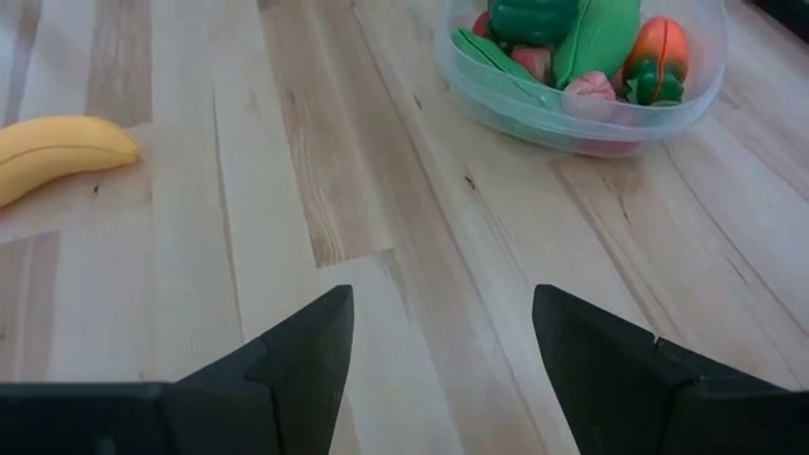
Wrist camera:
Prompt: fingertips to the yellow toy banana at x=54, y=147, full move in tool frame pls
[millimetres]
Response: left by 215 millimeters; up by 18 millimeters; forward by 142 millimeters

Prompt: what's the forward distance to the tupperware at x=604, y=128 from the fingertips along the approach axis
[millimetres]
Response: 138 millimeters

Prompt: what's the in-plane offset to the tupperware at x=604, y=128 from the tool tip's line
[millimetres]
Response: right by 100 millimeters; up by 29 millimeters

